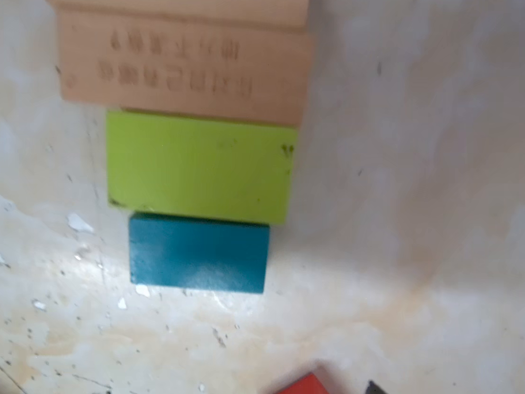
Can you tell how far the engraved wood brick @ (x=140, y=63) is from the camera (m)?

0.095 m

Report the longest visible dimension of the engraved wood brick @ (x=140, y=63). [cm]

7.5 cm

